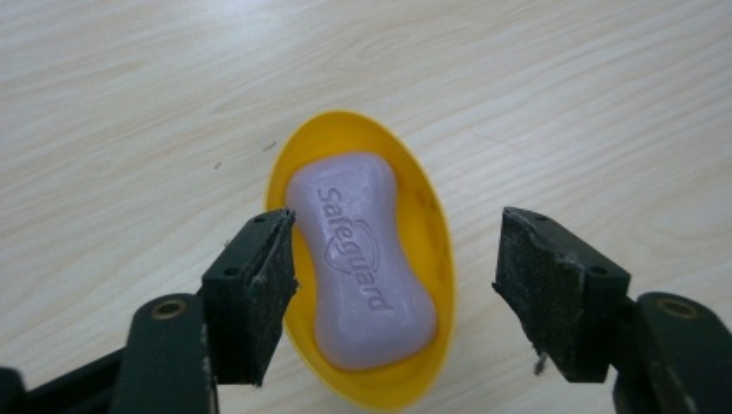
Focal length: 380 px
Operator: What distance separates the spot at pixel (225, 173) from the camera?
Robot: Approximately 227 mm.
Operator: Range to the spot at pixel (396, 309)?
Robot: Approximately 147 mm.
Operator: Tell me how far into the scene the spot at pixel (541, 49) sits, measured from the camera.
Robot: Approximately 248 mm.
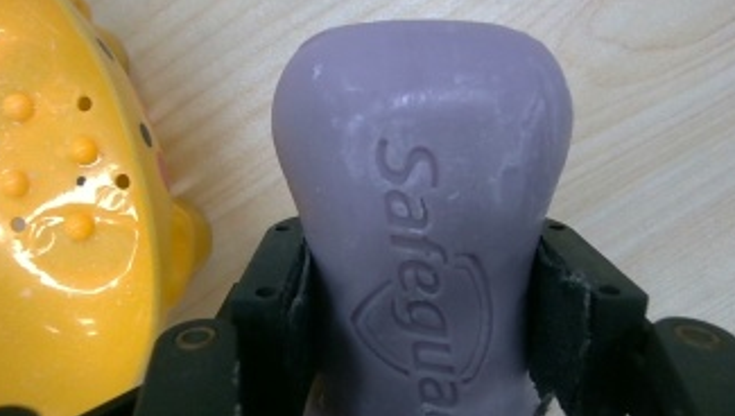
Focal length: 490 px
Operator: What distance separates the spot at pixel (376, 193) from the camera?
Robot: Approximately 72 mm.
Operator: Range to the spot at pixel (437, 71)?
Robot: Approximately 71 mm.
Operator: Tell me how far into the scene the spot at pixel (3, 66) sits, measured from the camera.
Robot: Approximately 134 mm.
